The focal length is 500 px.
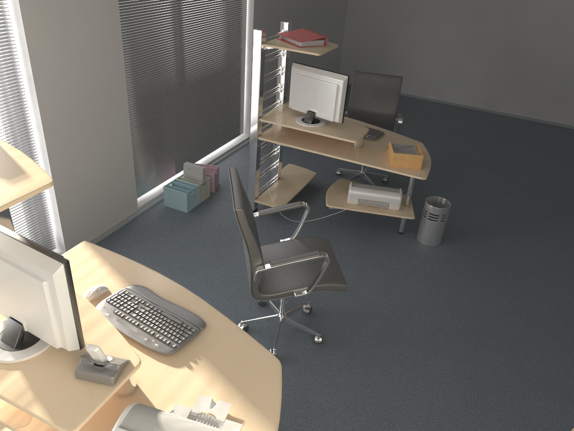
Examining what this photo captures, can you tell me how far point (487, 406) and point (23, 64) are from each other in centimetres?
337

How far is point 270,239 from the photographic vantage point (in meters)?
4.11

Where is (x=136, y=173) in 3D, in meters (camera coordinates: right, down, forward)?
(-1.29, -0.36, 4.27)

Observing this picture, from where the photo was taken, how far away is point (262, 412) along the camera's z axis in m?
1.81

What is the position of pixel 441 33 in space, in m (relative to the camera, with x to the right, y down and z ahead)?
(2.29, -2.69, 7.38)

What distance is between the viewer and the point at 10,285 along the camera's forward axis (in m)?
1.69

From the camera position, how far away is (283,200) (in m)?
4.43

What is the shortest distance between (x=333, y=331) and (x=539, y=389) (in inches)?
49.4

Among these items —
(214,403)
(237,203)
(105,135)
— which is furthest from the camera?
(105,135)

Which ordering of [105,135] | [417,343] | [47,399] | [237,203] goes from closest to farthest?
[47,399], [237,203], [417,343], [105,135]

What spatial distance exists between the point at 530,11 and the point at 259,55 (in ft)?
16.1

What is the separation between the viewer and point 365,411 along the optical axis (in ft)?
8.93

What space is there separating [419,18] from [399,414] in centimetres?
633

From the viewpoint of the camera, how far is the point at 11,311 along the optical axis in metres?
1.78

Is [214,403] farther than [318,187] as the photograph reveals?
No

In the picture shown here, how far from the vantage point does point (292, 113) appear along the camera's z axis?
4.19m

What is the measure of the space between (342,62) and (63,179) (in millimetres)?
5820

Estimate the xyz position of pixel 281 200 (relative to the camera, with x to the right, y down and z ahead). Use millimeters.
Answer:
(-47, -132, 4420)

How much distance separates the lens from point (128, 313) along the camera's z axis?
2.17 meters

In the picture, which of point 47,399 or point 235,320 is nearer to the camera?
point 47,399

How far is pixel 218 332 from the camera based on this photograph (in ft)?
7.02

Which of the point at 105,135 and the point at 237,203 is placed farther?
the point at 105,135

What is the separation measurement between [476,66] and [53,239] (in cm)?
634
